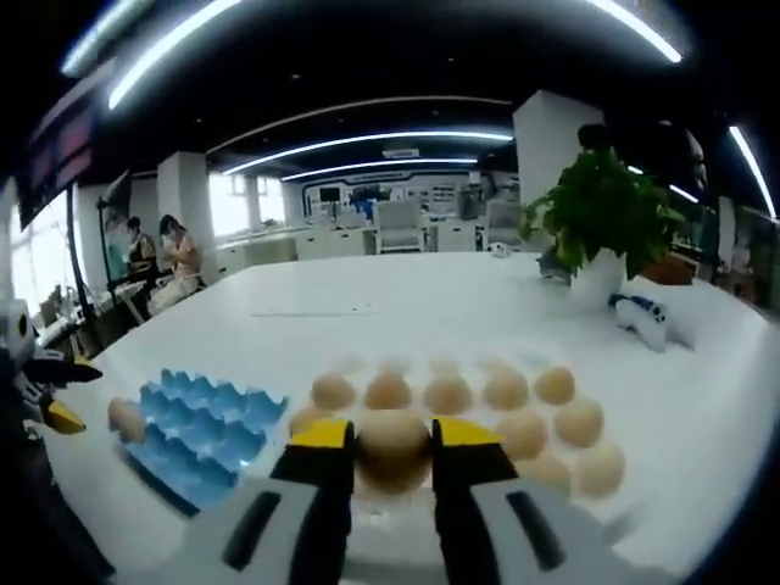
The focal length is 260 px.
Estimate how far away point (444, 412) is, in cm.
19.2
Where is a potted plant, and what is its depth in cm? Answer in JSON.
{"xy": [602, 198], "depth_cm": 32.7}
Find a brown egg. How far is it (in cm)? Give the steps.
Pixel: (388, 393)
Edges: (367, 390), (410, 390)
Size in pixels = 410 - 367 = 43 px
Physical size ≈ 3.7 cm
Distance = focal length · physical size / size in pixels = 260 · 3.7 / 43 = 22.4 cm
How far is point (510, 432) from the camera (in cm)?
15.1
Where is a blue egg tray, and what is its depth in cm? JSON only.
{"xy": [207, 429], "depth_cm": 17.8}
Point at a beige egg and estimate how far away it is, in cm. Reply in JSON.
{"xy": [556, 386], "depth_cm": 18.1}
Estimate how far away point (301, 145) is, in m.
4.134
